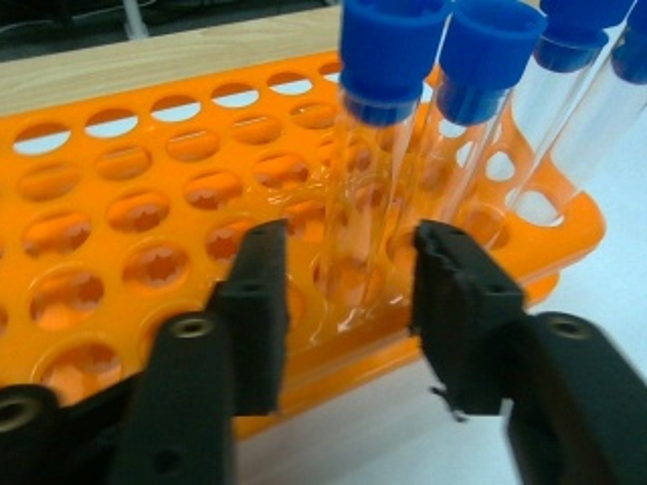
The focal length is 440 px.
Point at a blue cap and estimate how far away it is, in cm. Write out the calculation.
Location: (391, 27)
Edges: (342, 62), (433, 62)
Size in pixels = 433 − 342 = 91 px
True size ≈ 1.3 cm
Distance from the camera = focal length × true size ÷ size in pixels = 440 × 1.3 ÷ 91 = 6.3 cm
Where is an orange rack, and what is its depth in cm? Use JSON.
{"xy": [71, 211], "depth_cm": 12.8}
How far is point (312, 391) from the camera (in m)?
0.13
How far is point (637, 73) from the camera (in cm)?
9.6
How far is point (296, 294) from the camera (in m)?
0.11
